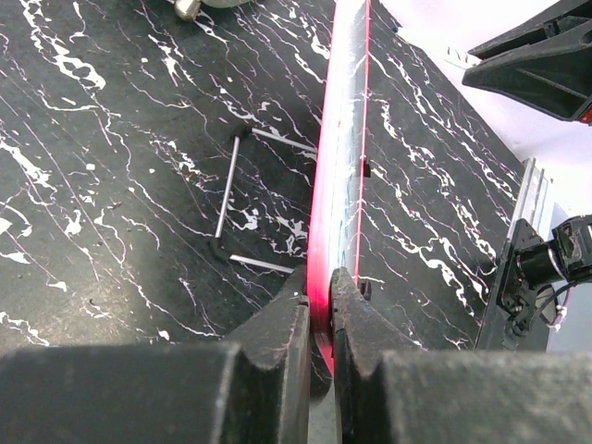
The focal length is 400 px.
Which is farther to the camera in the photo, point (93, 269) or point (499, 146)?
point (499, 146)

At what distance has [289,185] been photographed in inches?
17.44

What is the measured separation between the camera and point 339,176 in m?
0.126

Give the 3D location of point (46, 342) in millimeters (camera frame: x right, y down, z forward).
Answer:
(-171, 83, 286)

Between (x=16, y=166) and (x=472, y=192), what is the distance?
58.5 centimetres

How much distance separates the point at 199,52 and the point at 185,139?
4.67 inches

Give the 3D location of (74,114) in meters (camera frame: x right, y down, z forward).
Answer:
(-0.189, -0.092, 0.356)

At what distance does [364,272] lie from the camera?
44.8 cm

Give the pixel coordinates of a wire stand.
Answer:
(228, 199)

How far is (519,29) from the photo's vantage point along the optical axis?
0.833 ft

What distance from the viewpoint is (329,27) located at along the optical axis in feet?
1.959

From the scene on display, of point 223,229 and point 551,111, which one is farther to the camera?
point 223,229

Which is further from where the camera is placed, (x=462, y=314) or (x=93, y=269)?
(x=462, y=314)

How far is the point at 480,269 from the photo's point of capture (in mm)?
559

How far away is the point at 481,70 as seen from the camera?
0.264 metres

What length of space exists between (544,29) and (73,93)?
0.372m

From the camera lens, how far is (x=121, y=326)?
12.27 inches

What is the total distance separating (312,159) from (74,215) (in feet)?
0.833
